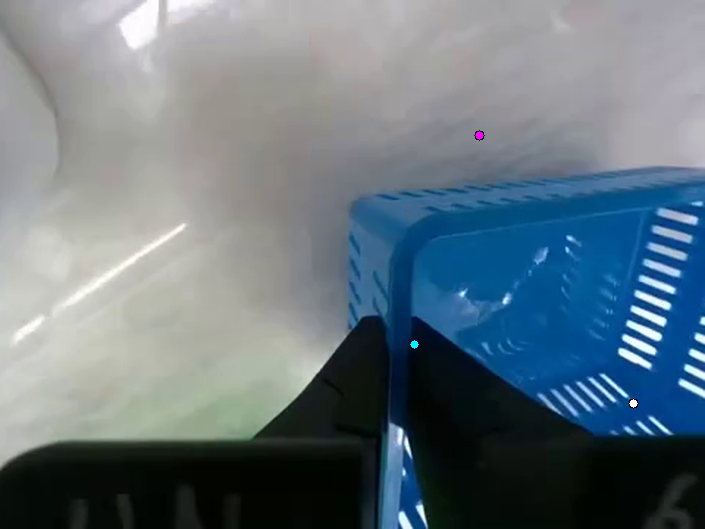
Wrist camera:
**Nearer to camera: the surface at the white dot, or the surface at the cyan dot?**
the surface at the cyan dot

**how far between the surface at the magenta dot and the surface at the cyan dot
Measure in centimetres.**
~11.5 centimetres

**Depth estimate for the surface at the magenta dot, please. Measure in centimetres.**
~18.0 centimetres

